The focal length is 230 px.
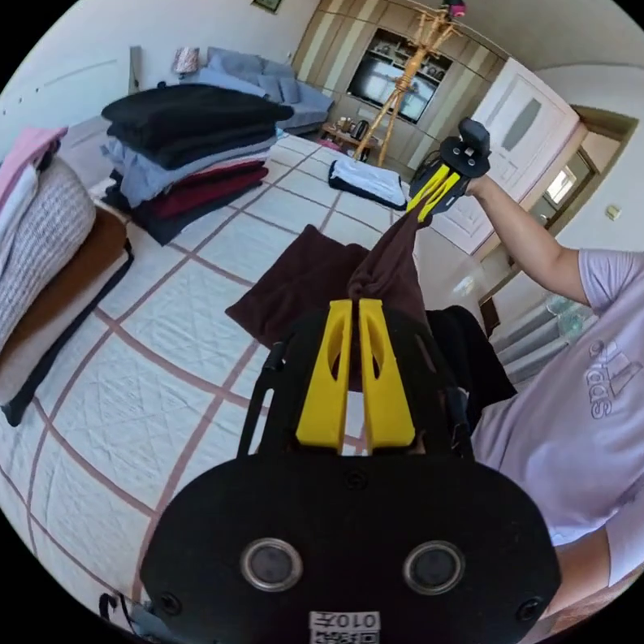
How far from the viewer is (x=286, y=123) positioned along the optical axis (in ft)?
5.745

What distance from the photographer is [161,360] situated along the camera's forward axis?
263 millimetres

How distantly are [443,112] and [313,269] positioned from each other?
3.740 metres

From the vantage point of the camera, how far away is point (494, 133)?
1178 millimetres

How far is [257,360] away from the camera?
309 mm

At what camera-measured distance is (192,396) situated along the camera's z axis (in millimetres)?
256

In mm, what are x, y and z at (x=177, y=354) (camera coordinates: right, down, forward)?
(-197, 46, 275)

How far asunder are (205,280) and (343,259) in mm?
269

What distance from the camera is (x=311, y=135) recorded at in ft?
8.173

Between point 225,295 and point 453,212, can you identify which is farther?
point 453,212

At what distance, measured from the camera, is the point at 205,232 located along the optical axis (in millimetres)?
405

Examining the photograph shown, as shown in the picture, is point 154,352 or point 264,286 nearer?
point 154,352

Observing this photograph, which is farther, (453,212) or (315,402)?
(453,212)

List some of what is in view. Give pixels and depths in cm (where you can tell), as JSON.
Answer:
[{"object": "grey sofa", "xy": [278, 81]}, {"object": "bamboo coat stand", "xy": [404, 89]}, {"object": "bed", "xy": [172, 345], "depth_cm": 27.9}, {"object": "white door", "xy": [512, 142], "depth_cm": 113.4}]

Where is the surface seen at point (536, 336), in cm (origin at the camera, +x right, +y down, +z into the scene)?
(120.3, 11.0, 91.9)

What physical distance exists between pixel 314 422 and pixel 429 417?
0.121ft

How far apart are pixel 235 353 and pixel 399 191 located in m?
0.780

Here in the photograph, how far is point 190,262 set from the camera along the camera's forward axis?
358mm
